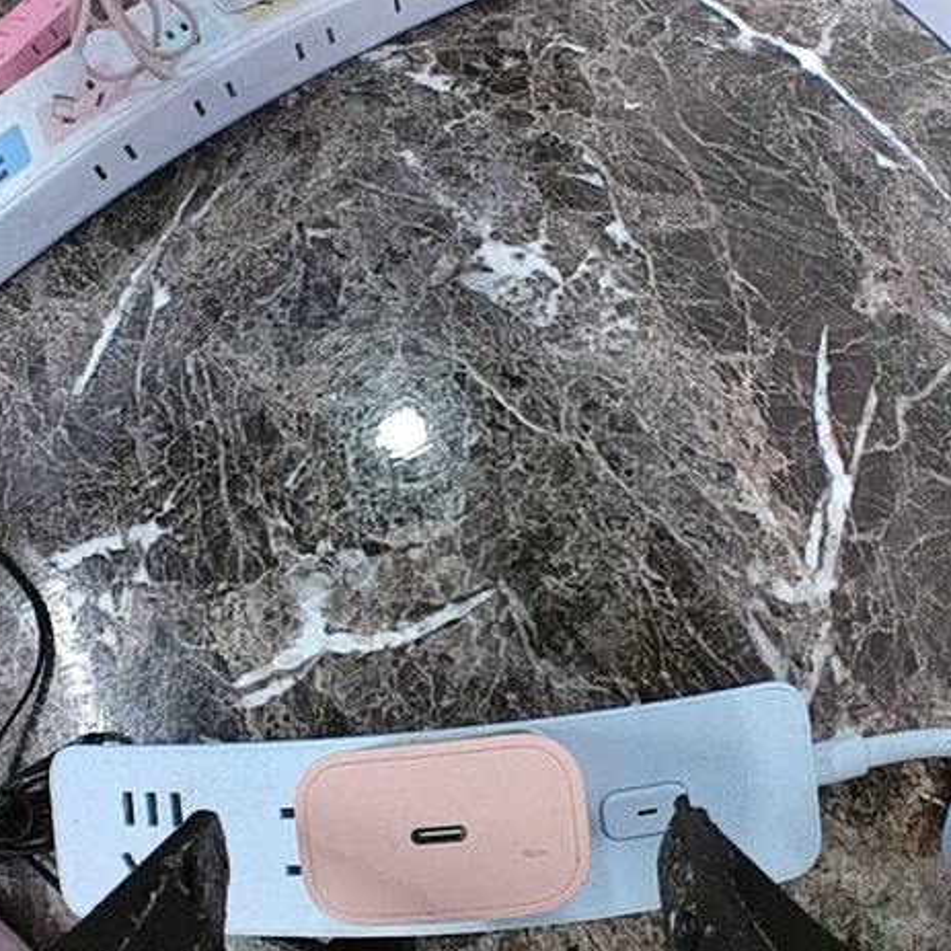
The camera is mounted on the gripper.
Operator: If the image centre were the origin and the x-axis pointed right, would the long white power strip at pixel column 732, row 748's x value be negative or positive?
Robot: Positive.
Operator: If the image is rotated 180 degrees, which side of the pink plug-in charger at pixel column 448, row 830 does the long white power strip at pixel column 732, row 748 end up on: left or right?
Robot: Left.
